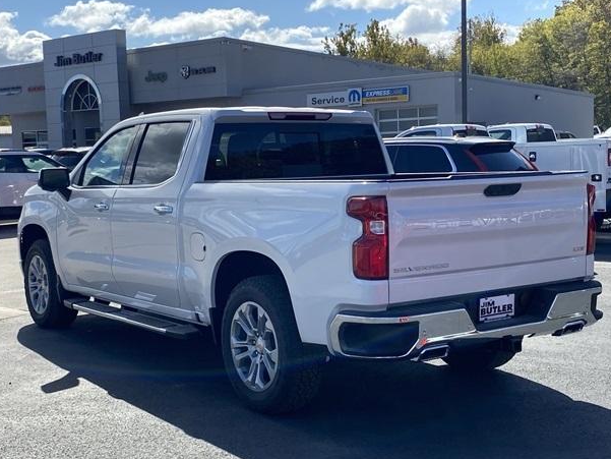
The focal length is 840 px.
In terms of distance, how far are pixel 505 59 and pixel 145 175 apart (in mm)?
65353

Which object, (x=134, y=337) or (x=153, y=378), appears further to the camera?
(x=134, y=337)

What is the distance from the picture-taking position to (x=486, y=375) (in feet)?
21.6

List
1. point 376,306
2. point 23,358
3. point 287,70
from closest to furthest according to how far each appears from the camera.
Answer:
point 376,306
point 23,358
point 287,70

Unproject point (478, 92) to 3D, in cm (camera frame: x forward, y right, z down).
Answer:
(3541, 726, -577)

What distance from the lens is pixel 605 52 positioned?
57.3m

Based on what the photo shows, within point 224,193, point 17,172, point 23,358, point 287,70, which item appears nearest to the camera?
point 224,193

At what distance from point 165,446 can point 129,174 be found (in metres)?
2.62

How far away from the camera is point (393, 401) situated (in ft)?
19.6

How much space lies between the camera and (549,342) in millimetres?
7599

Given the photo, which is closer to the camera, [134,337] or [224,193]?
[224,193]

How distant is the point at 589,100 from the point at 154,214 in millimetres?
42881

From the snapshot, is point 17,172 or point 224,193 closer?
point 224,193

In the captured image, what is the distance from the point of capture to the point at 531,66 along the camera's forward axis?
62531 mm

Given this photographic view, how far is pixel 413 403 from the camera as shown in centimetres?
592

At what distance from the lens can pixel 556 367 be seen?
6732mm

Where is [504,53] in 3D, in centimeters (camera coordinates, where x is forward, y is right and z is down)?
(6908, 1634, -1442)

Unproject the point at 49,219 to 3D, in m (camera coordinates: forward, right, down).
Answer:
(8.09, -2.45, -0.10)

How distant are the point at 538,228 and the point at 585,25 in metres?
58.5

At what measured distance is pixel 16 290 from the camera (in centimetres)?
1110

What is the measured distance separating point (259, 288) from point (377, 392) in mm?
1346

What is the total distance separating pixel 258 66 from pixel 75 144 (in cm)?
1120

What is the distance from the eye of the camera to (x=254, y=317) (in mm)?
5683
